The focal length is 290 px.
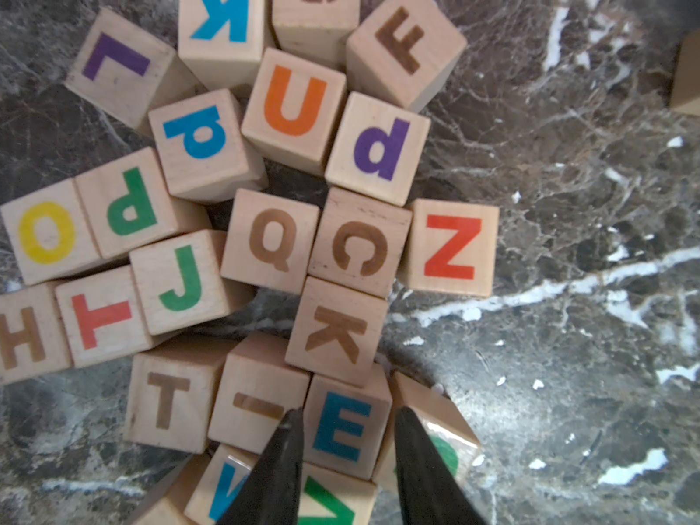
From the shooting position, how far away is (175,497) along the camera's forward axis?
10.8 cm

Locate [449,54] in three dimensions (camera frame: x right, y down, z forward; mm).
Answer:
(33, -65, 98)

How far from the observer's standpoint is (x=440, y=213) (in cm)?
10.0

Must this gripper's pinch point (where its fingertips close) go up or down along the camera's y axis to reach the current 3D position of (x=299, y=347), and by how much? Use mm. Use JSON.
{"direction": "up", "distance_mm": 21}

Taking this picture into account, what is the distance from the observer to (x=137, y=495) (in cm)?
13.5

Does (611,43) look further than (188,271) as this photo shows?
Yes

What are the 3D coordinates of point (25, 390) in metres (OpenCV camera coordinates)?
(-0.149, 0.055, 0.133)

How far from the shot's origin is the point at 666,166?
129 millimetres

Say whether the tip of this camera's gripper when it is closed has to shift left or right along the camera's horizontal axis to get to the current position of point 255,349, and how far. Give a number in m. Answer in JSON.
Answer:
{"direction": "left", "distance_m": 0.034}

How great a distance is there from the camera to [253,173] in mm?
107

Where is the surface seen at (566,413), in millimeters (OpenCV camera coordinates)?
(96, 62, 134)

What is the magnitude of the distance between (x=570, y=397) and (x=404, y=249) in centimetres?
10.1

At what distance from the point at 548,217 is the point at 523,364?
62 millimetres

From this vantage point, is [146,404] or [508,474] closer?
[146,404]

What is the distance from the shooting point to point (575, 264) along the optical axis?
13.1 cm

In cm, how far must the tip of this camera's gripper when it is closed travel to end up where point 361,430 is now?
1.1

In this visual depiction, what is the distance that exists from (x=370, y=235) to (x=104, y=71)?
0.105 meters

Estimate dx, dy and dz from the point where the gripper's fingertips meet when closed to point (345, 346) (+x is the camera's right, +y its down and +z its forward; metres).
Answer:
(0.000, -0.021, 0.005)

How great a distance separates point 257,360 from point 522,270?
11.6cm

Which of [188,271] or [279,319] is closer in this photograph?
[188,271]

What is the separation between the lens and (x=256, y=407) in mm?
103

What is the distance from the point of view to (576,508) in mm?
136

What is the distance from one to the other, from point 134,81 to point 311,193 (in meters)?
0.071

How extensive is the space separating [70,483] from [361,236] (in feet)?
0.563

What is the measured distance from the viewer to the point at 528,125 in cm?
12.8
